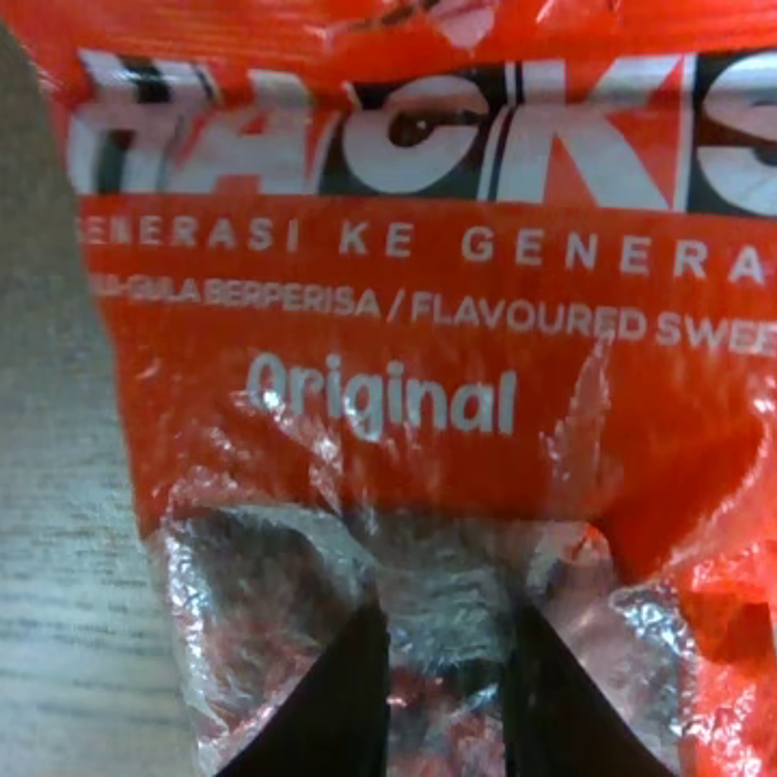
Along where the gripper points, the separation between its tips and the red plastic snack packet at pixel (516, 244) is 8 millimetres.
Seen from the wrist camera, the red plastic snack packet at pixel (516, 244) sits off the gripper axis vertically, at 53 millimetres up.
The side offset from the fingertips to the red plastic snack packet at pixel (516, 244) works out to 8 millimetres right.
